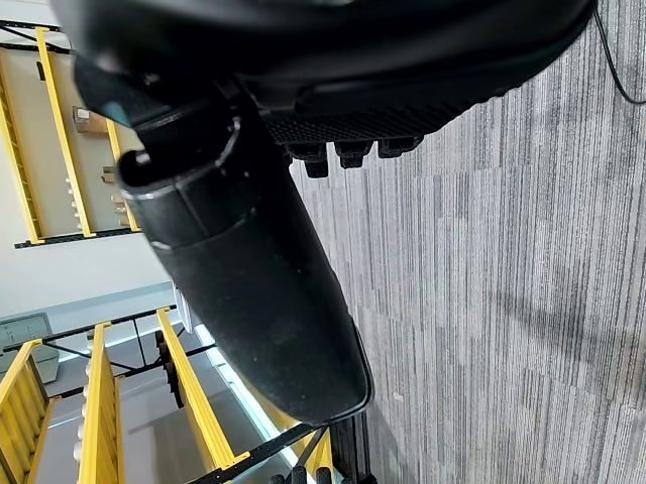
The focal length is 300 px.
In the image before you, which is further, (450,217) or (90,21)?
(450,217)

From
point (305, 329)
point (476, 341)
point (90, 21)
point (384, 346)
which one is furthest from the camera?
point (384, 346)

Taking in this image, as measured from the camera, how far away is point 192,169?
0.204 ft

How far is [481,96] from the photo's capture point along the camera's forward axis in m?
0.063

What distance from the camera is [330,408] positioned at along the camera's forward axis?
10.1 cm

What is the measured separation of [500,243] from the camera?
0.722 m

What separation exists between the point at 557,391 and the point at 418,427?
496 mm

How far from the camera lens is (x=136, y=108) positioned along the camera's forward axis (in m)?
0.059

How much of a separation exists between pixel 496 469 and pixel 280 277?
107.3 cm

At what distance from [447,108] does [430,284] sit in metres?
0.900

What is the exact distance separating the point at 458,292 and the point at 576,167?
0.393 m

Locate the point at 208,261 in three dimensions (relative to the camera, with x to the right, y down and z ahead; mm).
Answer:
(-27, 3, 71)

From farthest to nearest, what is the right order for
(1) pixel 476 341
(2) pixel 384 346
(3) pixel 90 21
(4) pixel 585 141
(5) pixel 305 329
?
1. (2) pixel 384 346
2. (1) pixel 476 341
3. (4) pixel 585 141
4. (5) pixel 305 329
5. (3) pixel 90 21

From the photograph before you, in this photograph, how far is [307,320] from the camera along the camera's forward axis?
85 mm

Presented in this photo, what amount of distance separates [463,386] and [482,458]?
7.94 inches

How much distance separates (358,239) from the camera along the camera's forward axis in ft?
3.789

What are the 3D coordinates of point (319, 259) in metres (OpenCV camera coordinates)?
(-0.001, 0.003, 0.088)

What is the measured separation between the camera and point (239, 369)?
0.093 m

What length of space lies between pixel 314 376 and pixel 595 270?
717mm

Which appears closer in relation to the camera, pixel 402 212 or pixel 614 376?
pixel 614 376

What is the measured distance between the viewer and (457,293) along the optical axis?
32.99 inches

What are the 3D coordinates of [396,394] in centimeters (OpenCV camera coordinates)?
(26.7, 53.0, 110.6)

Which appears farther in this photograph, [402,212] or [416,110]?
[402,212]
